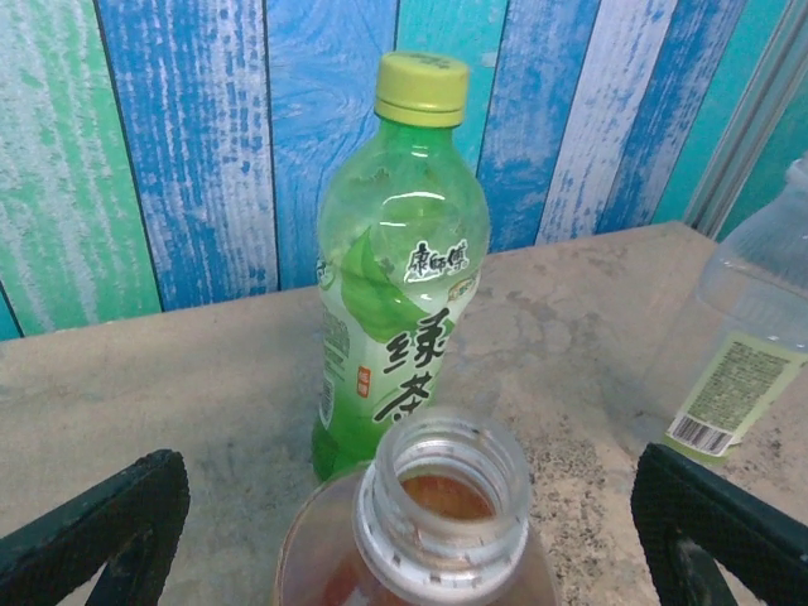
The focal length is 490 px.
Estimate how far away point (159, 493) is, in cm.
8.6
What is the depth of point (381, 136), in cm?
16.8
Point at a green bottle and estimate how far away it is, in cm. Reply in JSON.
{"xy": [402, 226], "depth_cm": 16.7}
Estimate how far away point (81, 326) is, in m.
0.373
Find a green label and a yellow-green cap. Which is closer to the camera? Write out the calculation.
Green label: at (750, 371), depth ≈ 24.2 cm
Yellow-green cap: at (422, 87), depth ≈ 15.2 cm
Compare the depths: 15.2 < 24.2
Closer to the camera: yellow-green cap
